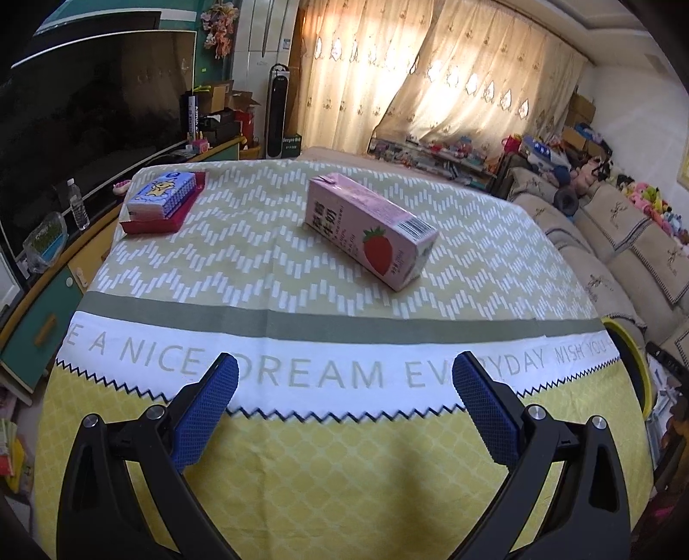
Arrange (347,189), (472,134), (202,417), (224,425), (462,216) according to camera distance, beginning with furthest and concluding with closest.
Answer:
(472,134) > (462,216) > (347,189) > (224,425) > (202,417)

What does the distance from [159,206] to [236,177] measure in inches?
4.57

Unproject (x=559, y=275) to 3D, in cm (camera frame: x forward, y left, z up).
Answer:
(29.4, -31.8, 1.3)

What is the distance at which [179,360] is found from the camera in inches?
5.47

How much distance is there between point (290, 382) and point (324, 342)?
1.42 inches

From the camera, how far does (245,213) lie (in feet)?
0.846

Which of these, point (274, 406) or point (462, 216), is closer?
point (274, 406)

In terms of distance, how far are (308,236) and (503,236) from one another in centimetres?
27.6

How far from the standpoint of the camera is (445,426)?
13.7 cm

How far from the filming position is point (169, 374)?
0.429 ft

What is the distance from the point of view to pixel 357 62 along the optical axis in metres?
1.939

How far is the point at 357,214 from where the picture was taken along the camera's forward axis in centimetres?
21.1

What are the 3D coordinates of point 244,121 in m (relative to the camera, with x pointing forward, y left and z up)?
(1.790, 0.812, 1.347)

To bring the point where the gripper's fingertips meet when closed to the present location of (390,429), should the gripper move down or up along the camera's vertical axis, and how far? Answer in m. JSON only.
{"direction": "down", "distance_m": 0.048}

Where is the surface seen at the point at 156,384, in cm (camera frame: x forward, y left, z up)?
(12.4, 11.3, -6.1)

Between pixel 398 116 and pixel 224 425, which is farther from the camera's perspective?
pixel 398 116

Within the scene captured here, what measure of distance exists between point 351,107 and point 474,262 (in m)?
2.689

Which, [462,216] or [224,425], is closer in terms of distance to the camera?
[224,425]

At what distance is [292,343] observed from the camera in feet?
0.543

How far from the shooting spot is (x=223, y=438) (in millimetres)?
113

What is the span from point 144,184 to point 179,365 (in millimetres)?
269

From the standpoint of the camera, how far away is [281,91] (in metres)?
1.756

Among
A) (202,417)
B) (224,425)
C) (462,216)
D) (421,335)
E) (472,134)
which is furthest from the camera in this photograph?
(472,134)

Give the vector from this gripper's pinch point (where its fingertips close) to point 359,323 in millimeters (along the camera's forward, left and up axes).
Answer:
(55, -12, 7)

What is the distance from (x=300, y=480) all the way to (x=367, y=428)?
0.048 m

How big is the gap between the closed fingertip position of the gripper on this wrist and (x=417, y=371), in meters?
0.064

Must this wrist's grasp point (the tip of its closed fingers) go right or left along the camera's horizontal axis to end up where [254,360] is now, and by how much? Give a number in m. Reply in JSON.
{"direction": "left", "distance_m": 0.053}
